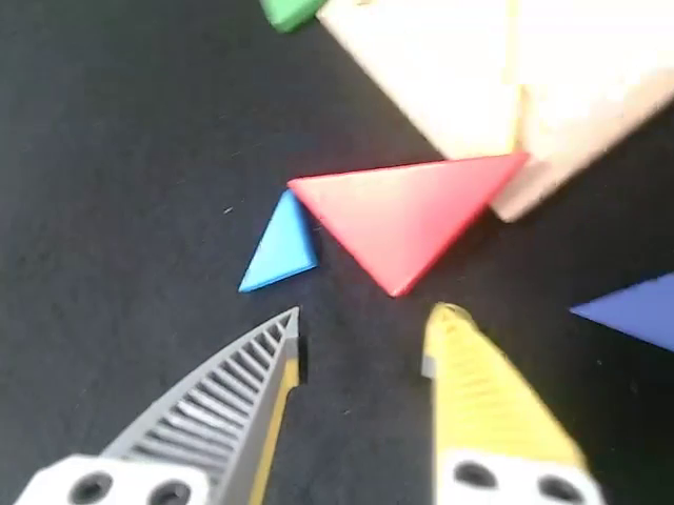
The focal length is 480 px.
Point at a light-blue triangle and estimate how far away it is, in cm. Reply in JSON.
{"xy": [282, 247], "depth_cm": 19.7}
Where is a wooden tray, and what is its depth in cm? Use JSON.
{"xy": [453, 74], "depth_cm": 18.4}
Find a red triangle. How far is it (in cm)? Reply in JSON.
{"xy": [405, 210], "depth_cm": 17.5}
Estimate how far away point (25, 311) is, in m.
0.28
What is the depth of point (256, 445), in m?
0.09
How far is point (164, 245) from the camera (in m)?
0.24
